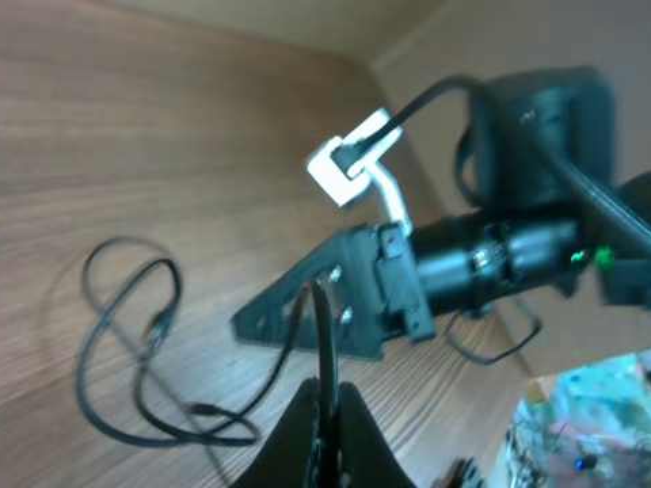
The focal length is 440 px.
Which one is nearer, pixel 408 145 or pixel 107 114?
pixel 107 114

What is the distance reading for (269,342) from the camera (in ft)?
0.754

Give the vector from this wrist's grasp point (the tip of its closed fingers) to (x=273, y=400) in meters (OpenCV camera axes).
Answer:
(-0.054, 0.127, 0.356)

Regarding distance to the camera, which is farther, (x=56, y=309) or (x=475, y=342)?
(x=475, y=342)

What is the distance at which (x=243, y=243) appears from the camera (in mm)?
511

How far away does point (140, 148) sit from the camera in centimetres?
46.4

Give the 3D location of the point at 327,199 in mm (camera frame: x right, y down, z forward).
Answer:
(3, -66, 665)

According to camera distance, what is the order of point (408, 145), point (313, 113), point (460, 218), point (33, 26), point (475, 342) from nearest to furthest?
point (460, 218) < point (33, 26) < point (313, 113) < point (475, 342) < point (408, 145)

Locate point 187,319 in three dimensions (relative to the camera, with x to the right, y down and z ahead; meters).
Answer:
(-0.131, 0.072, 0.422)

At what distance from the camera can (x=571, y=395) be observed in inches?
91.25

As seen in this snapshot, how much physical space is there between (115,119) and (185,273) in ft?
0.577

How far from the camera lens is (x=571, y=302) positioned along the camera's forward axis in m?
0.867

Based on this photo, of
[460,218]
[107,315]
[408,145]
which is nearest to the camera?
[460,218]

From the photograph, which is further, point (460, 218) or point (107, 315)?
point (107, 315)

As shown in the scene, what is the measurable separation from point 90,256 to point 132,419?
141 millimetres

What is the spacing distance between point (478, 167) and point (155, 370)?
30.9cm

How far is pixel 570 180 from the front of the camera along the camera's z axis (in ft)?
0.719

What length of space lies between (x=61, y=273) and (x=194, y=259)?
0.410 feet

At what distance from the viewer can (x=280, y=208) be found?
58.2cm

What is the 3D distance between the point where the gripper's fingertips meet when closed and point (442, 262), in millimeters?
164

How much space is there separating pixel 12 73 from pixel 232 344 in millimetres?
321

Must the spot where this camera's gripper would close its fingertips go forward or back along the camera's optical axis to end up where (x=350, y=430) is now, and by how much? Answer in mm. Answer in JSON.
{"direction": "back", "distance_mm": 26}

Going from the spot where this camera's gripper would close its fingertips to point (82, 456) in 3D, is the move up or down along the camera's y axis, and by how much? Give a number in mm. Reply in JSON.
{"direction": "down", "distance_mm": 120}

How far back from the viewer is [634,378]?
2134mm

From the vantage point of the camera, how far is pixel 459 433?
658 millimetres

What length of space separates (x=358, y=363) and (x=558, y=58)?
0.653 metres

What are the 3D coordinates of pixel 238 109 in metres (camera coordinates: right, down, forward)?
(-0.119, -0.184, 0.603)
